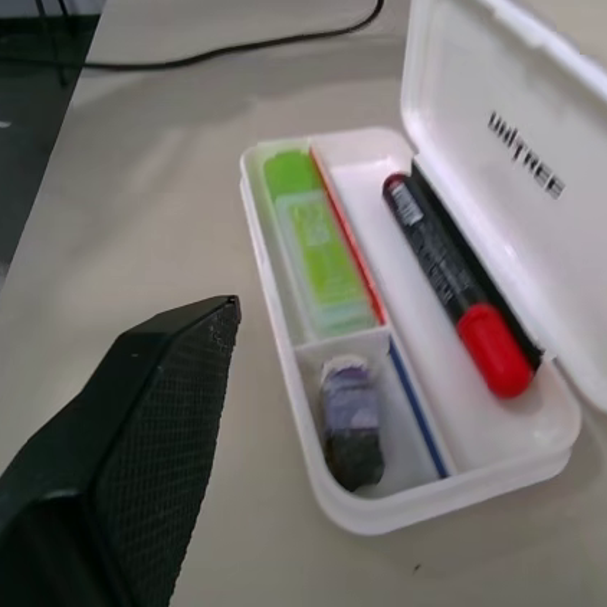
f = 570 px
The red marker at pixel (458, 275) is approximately 1.5 centimeters in width.
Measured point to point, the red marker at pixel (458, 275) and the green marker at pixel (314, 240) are 5.9 centimeters apart.
